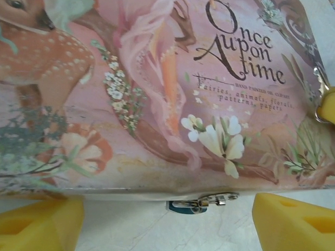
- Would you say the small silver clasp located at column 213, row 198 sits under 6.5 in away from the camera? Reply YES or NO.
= YES
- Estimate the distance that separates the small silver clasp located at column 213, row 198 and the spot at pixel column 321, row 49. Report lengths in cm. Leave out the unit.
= 43.4
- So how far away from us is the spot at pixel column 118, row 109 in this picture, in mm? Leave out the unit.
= 82
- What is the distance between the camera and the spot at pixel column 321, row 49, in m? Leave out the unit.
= 0.396
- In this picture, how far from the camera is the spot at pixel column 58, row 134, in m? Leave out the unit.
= 0.069
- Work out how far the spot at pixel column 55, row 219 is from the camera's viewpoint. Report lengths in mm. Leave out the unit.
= 72
